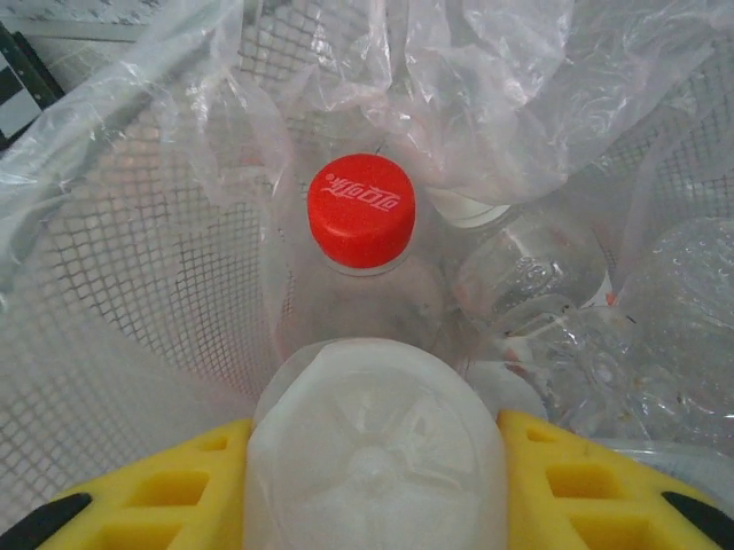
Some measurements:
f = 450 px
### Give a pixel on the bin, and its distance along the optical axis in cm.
(x=126, y=298), 11.1 cm

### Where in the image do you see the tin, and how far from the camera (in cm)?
Tin not visible.

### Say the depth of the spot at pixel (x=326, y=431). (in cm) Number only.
6.8

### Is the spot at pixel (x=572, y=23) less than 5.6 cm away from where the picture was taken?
Nope.

